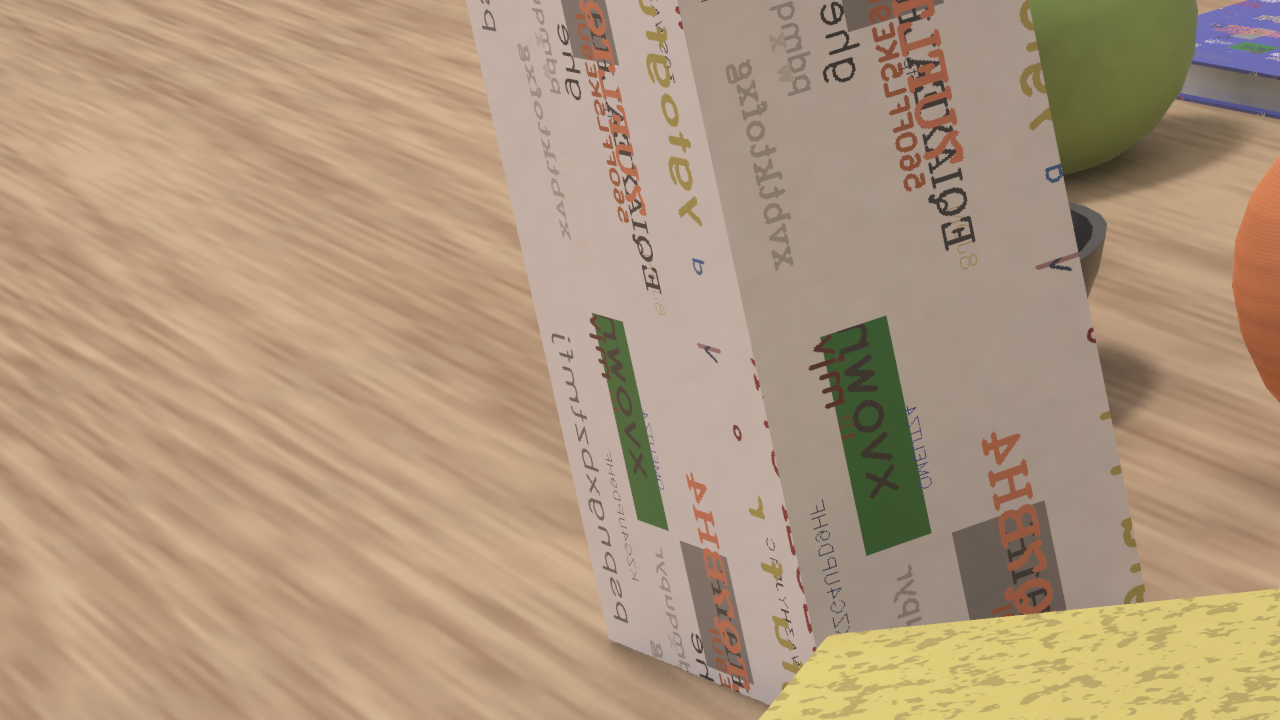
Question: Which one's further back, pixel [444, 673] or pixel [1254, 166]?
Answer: Pixel [1254, 166]

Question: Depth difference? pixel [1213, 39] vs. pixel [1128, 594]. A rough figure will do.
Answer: 42 centimetres

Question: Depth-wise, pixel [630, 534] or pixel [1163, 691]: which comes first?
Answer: Pixel [1163, 691]

